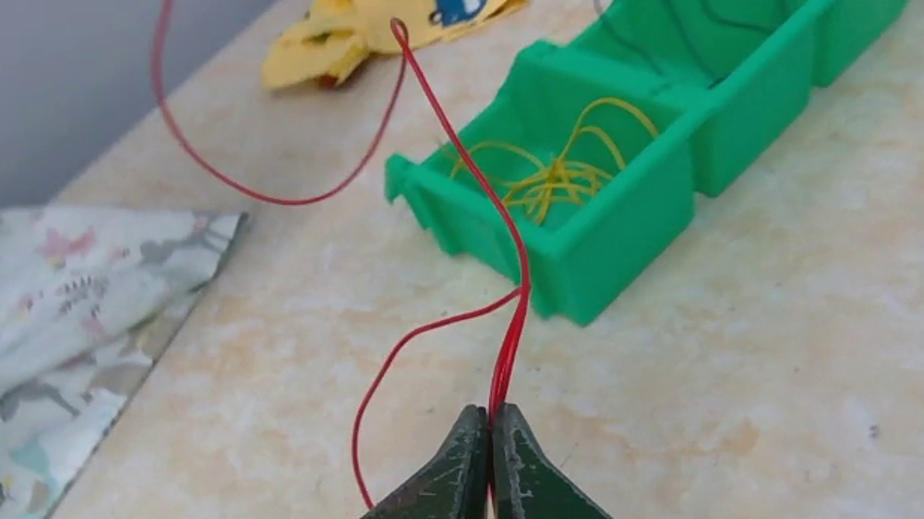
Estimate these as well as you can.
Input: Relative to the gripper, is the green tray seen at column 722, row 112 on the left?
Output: Nope.
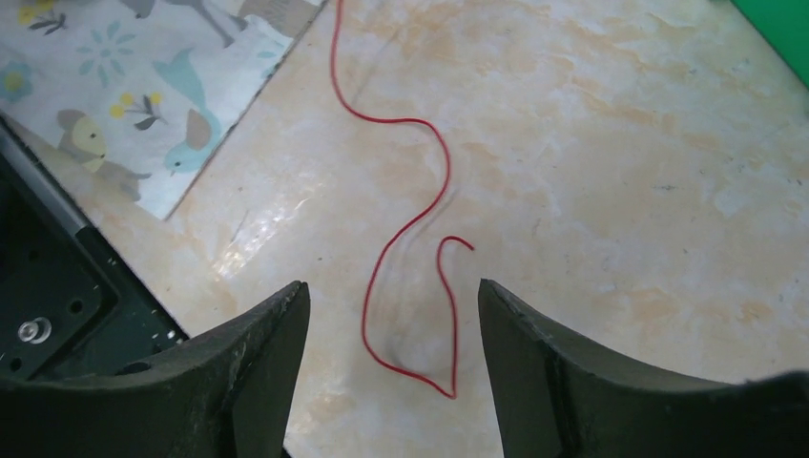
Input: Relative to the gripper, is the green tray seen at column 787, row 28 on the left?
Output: Nope.
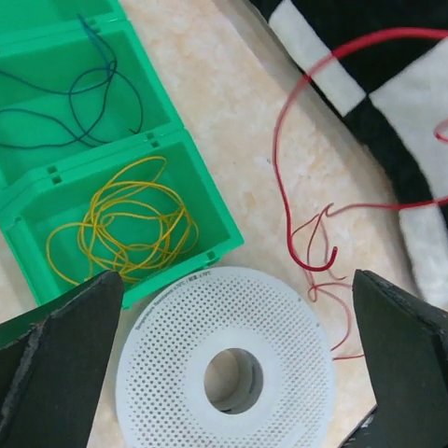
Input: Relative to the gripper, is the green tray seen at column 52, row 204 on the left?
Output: Yep.
